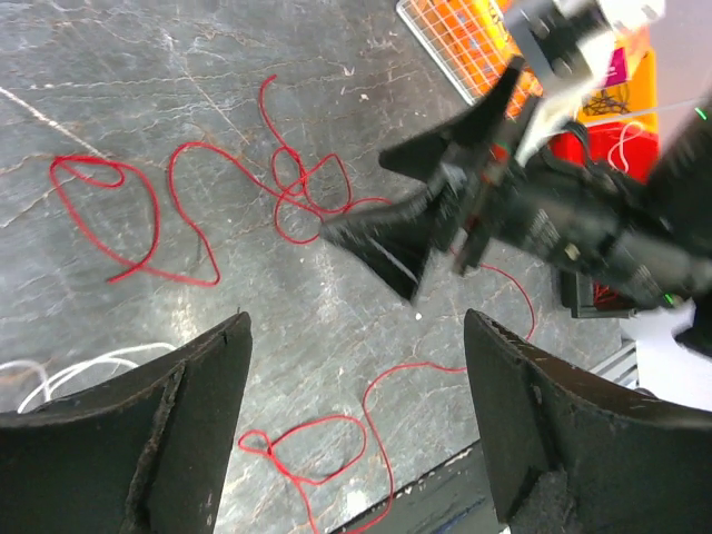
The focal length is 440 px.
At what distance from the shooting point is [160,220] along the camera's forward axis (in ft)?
0.883

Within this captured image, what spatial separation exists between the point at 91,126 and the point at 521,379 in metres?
0.265

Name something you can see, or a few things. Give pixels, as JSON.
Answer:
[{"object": "red cable", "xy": [292, 189]}]

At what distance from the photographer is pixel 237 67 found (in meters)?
0.303

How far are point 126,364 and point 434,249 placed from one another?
0.190 m

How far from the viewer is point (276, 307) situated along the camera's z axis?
31.8 cm

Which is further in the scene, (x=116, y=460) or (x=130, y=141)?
(x=130, y=141)

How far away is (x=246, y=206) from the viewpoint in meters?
0.305

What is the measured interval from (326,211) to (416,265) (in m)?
0.125

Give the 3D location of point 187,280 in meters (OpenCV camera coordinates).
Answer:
(-0.112, 0.008, 0.279)

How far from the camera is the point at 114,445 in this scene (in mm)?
67

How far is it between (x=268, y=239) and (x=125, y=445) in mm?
252

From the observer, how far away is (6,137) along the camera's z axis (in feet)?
0.732

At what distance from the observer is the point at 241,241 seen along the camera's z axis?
0.993 ft

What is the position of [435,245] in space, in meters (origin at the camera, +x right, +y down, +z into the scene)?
(0.036, -0.011, 0.216)

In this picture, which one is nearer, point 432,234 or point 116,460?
point 116,460

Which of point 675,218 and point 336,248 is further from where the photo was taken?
point 336,248

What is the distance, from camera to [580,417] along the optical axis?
0.070 m
